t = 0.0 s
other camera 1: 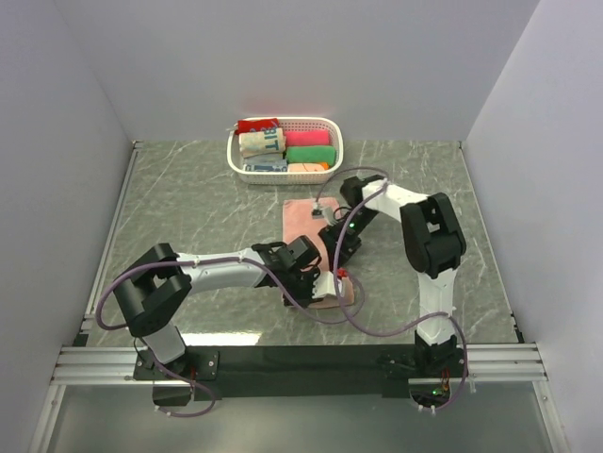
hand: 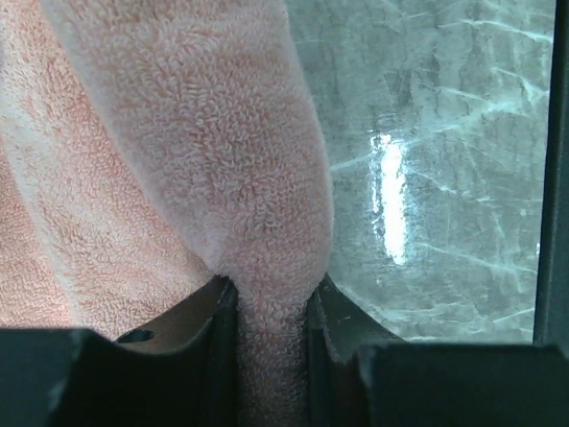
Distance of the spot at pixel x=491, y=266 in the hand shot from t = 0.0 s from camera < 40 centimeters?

yes

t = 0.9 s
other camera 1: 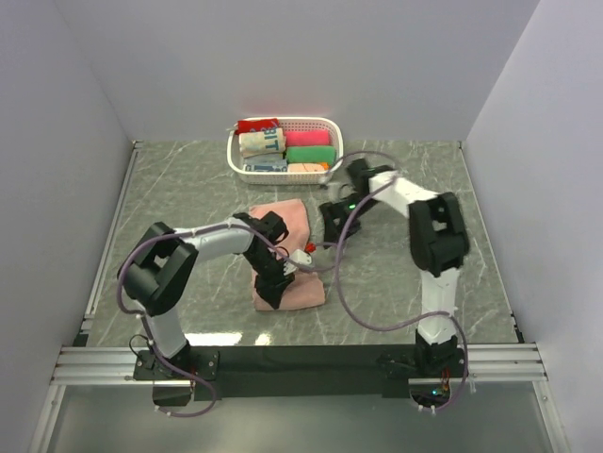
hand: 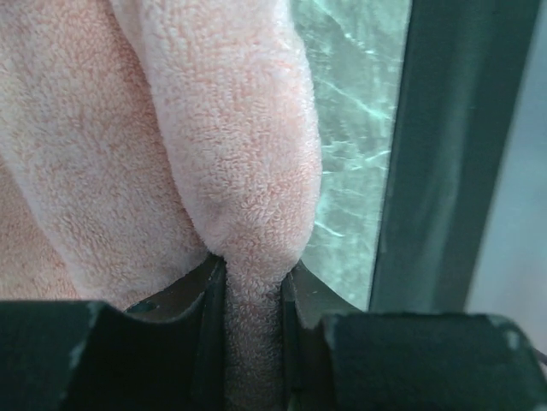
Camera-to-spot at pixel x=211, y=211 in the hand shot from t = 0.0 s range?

about 11 centimeters

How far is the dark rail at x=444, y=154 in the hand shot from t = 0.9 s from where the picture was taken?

about 22 centimeters

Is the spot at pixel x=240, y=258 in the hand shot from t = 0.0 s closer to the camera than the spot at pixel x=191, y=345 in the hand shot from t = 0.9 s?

no

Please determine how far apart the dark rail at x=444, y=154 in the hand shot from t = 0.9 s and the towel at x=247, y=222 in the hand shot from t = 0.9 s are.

about 17 centimeters

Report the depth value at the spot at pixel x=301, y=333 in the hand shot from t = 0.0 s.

about 11 centimeters

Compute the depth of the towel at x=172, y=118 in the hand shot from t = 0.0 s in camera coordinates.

about 11 centimeters

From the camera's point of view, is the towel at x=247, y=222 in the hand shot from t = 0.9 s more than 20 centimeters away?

no

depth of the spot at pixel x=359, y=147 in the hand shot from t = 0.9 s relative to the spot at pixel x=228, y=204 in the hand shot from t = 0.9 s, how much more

about 9 centimeters

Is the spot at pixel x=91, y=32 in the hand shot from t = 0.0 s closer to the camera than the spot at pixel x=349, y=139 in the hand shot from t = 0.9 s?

yes

